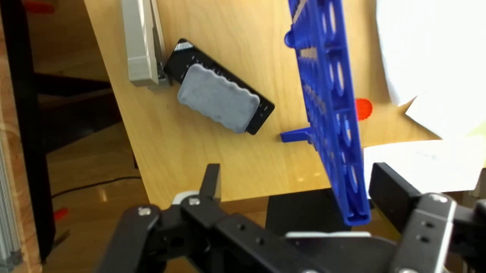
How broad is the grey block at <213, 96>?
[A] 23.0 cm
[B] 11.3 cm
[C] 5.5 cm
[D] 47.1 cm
C

